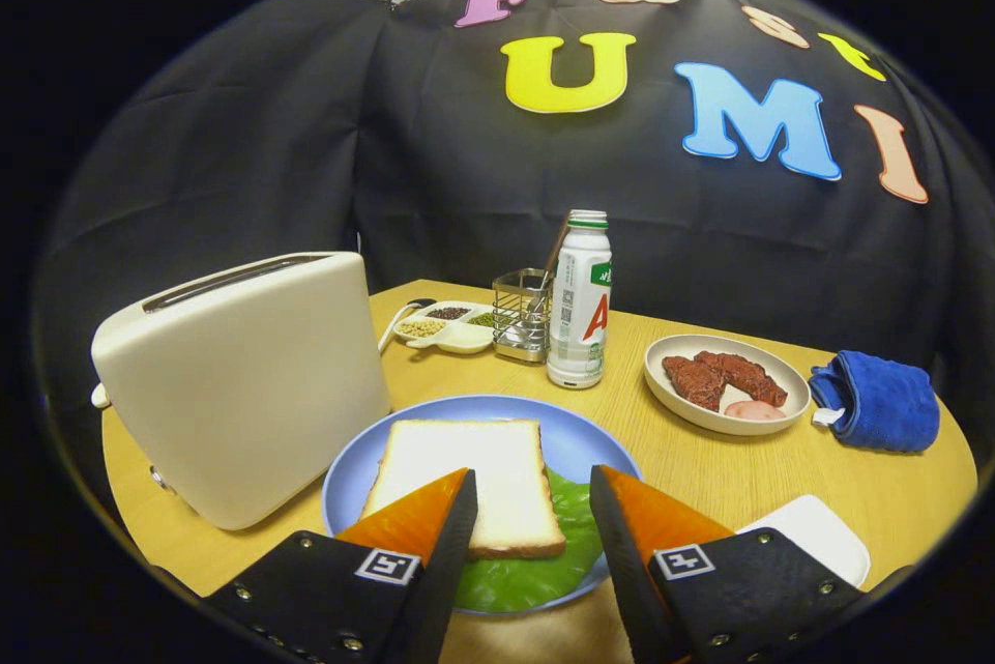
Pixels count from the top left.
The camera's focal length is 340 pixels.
Question: Edge to edge, how wide is the bottle at column 579, row 317?
Answer: Somewhere near 5.4 cm.

Question: Which object, the bottle at column 579, row 317 or the white toaster at column 280, row 392, has more distance to the camera?
Answer: The bottle is deeper.

Question: How far away does the blue plate at column 579, row 446 sit from the point where this was shot?
Answer: It's 24.4 cm away.

